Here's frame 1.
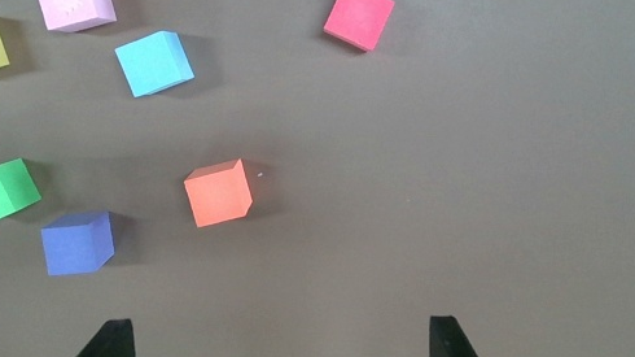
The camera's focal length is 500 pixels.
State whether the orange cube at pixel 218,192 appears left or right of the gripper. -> Left for the orange cube at pixel 218,192.
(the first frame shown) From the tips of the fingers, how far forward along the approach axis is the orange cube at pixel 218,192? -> About 16.8 inches, forward only.
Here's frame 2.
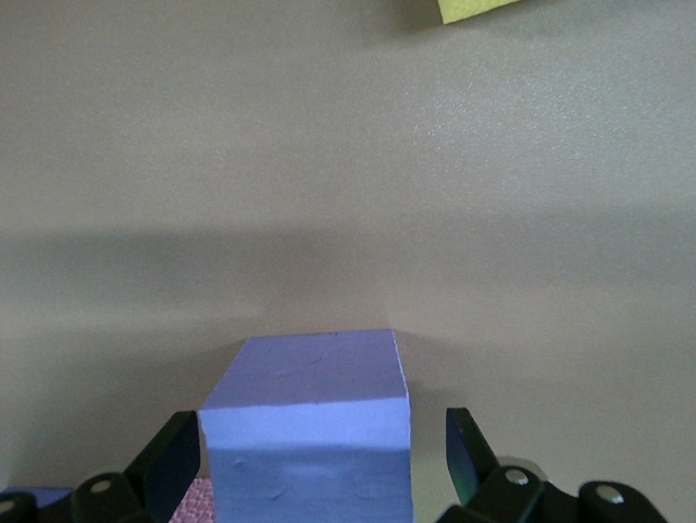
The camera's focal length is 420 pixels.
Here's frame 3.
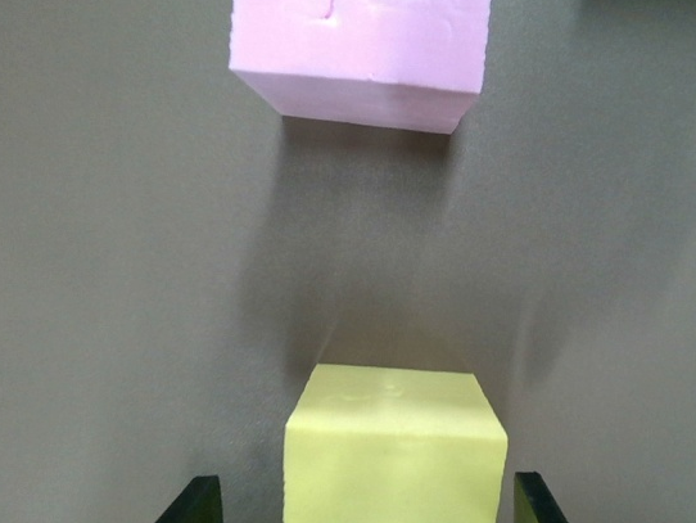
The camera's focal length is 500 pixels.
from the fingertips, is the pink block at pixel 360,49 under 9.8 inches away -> Yes.
